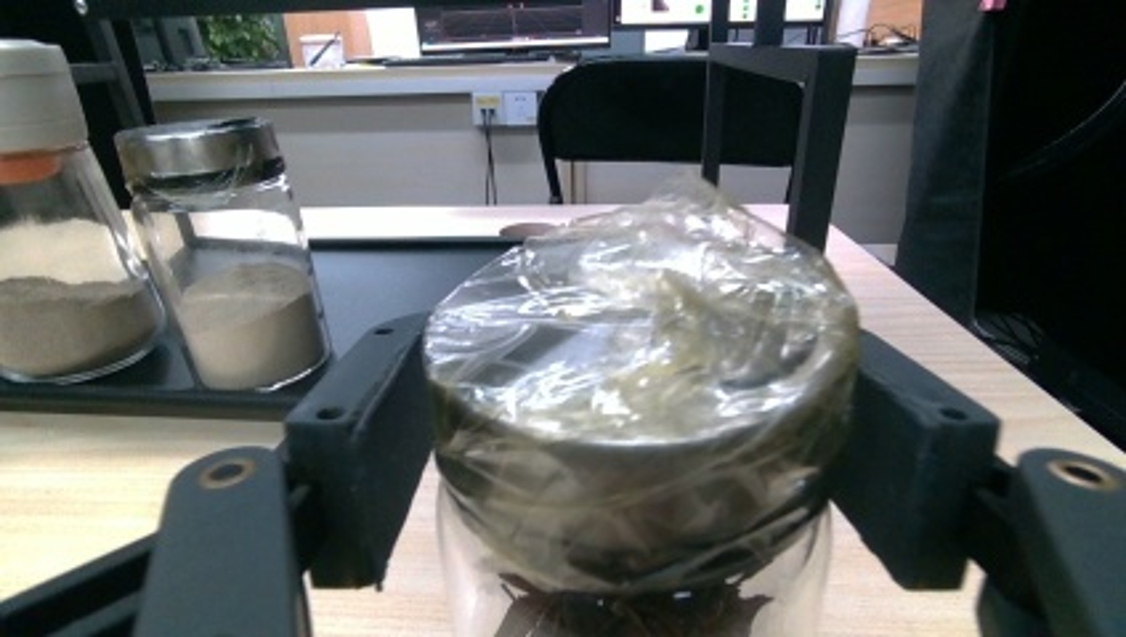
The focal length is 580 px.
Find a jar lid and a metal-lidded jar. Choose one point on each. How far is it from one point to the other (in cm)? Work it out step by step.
Jar lid: at (41, 107), depth ≈ 21.2 cm
Metal-lidded jar: at (216, 213), depth ≈ 21.2 cm
Gap in the image plane ≈ 7.6 cm
Depth gap = 21.2 - 21.2 = 0.0 cm
Straight-line distance = √(gap in the image plane² + depth gap²) = √(7.6² + 0.0²) = 7.6 cm
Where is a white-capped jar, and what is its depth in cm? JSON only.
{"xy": [80, 303], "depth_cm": 24.1}
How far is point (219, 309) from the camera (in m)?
0.226
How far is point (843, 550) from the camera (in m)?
0.183
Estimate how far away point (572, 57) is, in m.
1.665
